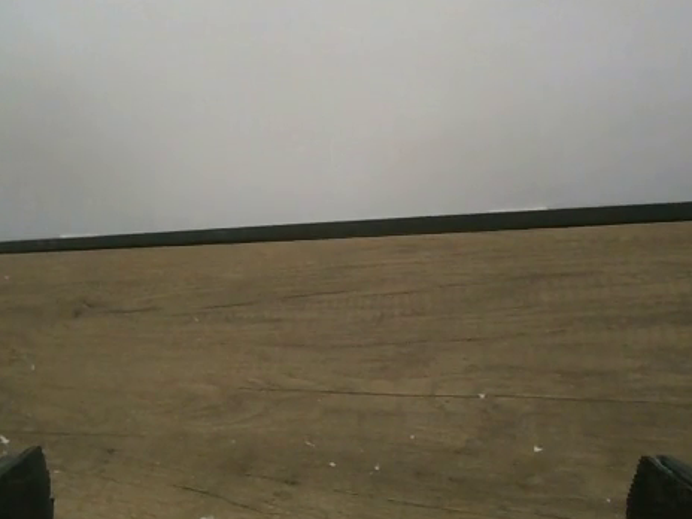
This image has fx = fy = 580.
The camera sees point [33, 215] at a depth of 710 millimeters.
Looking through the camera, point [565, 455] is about 371 millimeters away.
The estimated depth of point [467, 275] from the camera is 497 millimeters.
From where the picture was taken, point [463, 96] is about 476 millimeters away.
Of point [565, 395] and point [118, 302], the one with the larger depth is point [118, 302].
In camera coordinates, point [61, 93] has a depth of 555 millimeters.
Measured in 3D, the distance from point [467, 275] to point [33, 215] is 536 millimeters.
